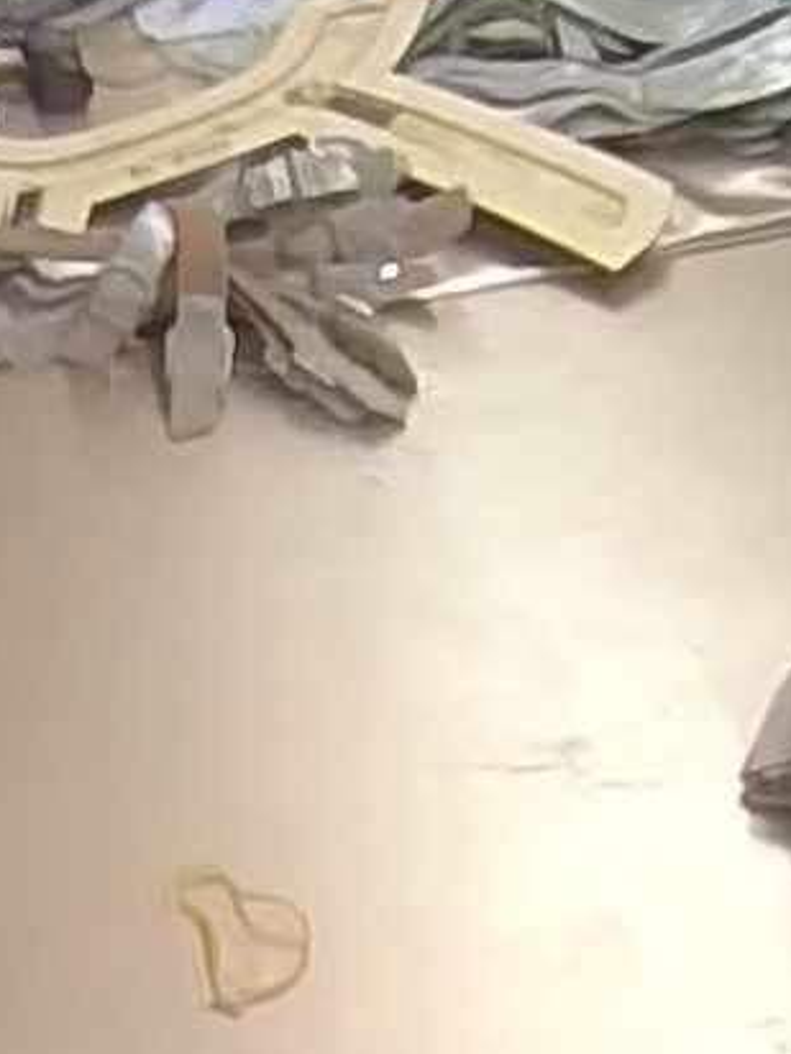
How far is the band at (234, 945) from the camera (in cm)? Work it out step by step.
Endpoints: (226, 874), (226, 1019)
Real size ≈ 4.1 cm
Size in the image = 1019 − 874 = 145 px
Focal length ≈ 1970 px
Distance from the camera = focal length × real size ÷ size in the image = 1970 × 4.1 ÷ 145 = 55.7 cm
